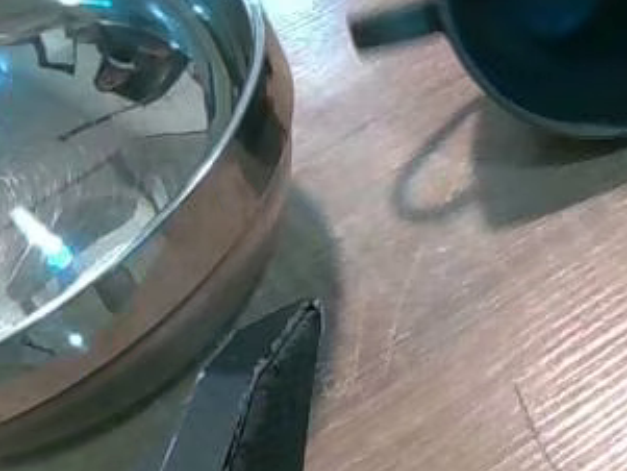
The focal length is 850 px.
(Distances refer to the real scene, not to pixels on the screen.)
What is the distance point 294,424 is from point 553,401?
13.7 cm

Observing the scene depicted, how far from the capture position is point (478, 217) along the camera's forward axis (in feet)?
0.860

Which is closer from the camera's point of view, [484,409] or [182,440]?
[182,440]

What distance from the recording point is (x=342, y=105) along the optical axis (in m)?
0.320

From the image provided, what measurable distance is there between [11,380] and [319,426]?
0.078m

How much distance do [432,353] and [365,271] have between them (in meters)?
0.038

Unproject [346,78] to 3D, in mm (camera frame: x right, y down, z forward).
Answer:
(13, -61, 330)

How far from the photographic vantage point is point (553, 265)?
0.242m

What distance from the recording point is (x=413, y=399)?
230 mm

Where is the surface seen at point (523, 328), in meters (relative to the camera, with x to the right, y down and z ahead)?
(0.058, 0.026, 0.232)

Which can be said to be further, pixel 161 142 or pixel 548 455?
pixel 161 142

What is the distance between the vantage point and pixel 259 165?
225mm

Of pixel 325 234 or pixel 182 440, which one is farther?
pixel 325 234

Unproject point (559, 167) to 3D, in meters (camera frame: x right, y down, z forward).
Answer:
(0.078, -0.022, 0.265)

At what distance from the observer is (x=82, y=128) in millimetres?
288

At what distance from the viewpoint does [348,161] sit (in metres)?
0.298

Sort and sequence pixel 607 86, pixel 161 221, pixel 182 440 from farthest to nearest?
pixel 607 86
pixel 161 221
pixel 182 440

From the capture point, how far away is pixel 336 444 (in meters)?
0.229

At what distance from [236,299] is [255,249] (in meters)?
0.017

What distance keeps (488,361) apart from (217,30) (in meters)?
0.130

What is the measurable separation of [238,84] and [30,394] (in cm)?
10.5

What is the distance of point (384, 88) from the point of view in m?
0.317

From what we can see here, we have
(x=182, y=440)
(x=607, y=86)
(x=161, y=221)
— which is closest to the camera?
(x=182, y=440)
